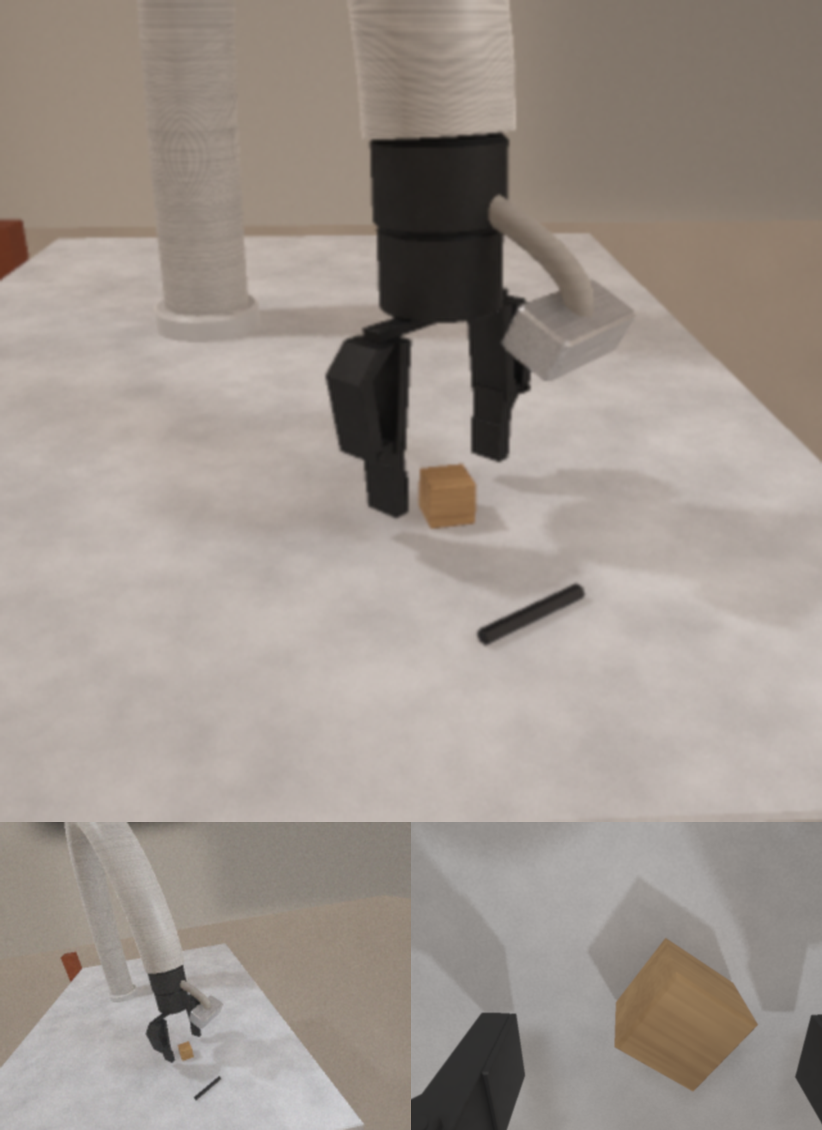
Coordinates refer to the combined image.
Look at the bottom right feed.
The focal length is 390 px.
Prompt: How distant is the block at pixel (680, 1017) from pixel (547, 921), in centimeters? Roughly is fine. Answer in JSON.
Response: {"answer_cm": 5}

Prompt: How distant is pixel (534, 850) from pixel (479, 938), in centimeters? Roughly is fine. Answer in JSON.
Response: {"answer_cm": 3}

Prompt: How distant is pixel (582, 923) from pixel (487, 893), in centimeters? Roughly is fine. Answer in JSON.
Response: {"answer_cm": 3}

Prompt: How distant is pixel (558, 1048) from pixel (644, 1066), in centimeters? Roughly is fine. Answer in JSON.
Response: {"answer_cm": 3}

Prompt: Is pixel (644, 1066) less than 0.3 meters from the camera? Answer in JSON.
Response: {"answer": true}

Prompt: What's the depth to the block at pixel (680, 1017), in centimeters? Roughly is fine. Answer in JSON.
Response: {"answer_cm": 9}

